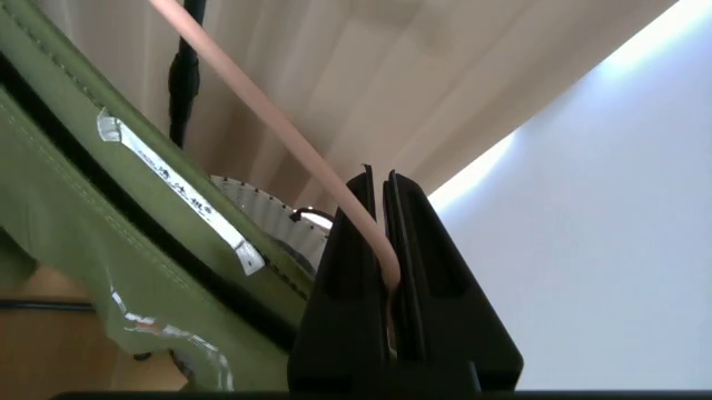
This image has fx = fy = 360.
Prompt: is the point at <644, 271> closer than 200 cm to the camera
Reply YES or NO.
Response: YES.

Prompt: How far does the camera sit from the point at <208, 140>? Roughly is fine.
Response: 98 cm.

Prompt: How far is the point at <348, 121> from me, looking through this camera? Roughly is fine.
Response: 96 cm.

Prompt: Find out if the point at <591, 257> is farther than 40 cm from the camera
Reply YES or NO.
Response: YES.

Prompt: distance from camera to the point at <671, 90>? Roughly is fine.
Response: 65 cm.

